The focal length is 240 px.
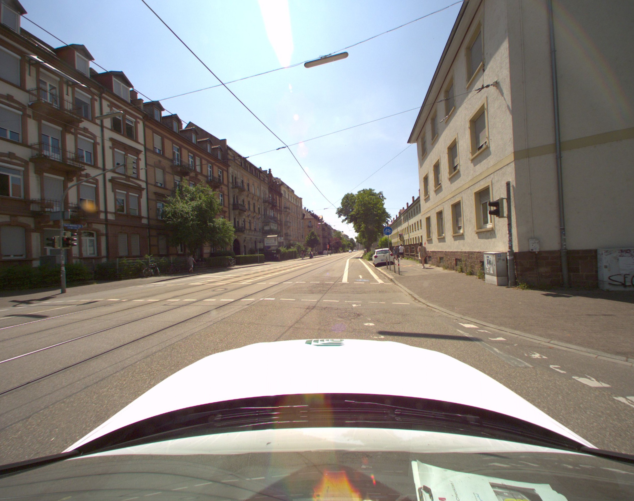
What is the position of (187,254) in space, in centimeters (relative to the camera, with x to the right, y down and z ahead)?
(-1379, 54, 2439)

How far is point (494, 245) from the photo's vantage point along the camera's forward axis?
866 centimetres

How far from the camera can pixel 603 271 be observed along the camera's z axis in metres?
6.15

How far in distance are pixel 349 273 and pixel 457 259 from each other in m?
6.21

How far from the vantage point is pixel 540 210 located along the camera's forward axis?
23.0 ft

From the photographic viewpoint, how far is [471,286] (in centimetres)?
818

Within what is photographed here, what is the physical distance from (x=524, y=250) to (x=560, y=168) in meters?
2.44

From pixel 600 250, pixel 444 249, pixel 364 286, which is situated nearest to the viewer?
pixel 600 250

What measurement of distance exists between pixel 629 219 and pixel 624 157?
1600 millimetres

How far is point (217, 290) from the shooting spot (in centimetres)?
1075

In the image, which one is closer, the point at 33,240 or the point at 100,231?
the point at 33,240

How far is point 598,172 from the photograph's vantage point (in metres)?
6.42

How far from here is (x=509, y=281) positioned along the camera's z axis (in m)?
7.45

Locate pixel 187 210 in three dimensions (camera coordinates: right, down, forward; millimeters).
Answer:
(-12696, -3591, 22510)

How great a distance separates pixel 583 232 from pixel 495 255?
2.07 m

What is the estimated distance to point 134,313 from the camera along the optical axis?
22.9ft

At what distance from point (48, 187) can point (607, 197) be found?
2891 centimetres

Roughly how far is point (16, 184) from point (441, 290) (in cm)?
2705

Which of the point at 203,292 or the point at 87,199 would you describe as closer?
the point at 203,292

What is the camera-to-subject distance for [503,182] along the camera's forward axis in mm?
7892

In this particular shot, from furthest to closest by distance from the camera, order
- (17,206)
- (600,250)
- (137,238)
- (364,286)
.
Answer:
(137,238) → (17,206) → (364,286) → (600,250)

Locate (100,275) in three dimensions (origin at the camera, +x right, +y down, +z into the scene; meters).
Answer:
(-16.09, 1.87, 17.26)

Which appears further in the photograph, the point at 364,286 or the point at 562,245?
the point at 364,286
